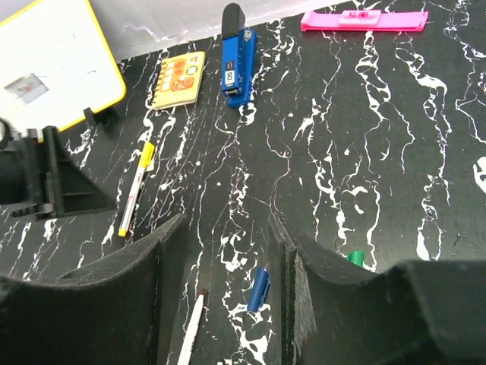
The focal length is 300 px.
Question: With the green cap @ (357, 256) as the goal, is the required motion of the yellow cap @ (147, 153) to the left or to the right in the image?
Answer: right

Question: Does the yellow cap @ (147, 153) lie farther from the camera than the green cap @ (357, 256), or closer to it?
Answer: farther

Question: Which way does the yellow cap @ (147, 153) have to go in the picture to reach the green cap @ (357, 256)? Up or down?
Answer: down

